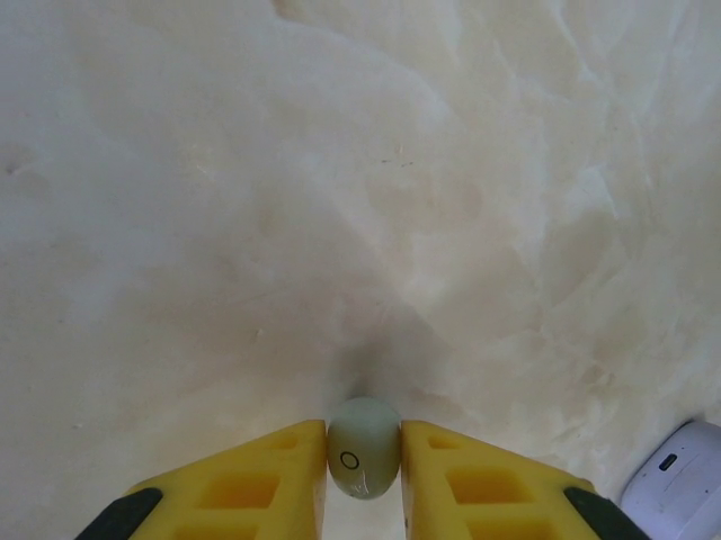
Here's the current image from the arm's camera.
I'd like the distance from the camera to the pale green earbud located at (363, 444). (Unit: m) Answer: 0.084
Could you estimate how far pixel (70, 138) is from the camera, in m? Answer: 0.057
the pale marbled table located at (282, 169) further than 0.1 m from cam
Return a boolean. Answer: false
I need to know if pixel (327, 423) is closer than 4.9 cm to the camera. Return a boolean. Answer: false
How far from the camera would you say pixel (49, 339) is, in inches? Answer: 2.6
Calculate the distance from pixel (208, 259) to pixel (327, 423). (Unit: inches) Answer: 1.8
